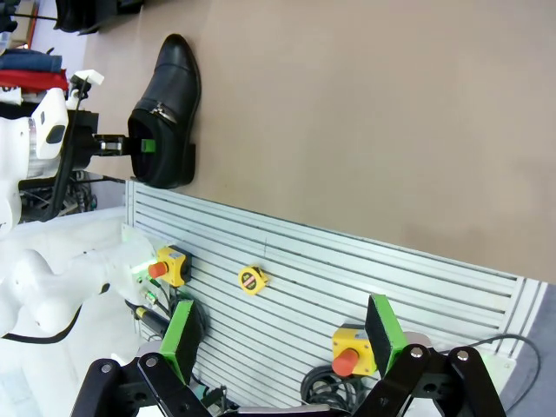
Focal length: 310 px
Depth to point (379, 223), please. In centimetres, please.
37.5 cm

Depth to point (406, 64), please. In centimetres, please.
32.2 cm

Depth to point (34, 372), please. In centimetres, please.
131.8 cm

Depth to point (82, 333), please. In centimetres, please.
163.8 cm

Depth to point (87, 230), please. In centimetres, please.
171.0 cm

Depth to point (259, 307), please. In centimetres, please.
68.2 cm

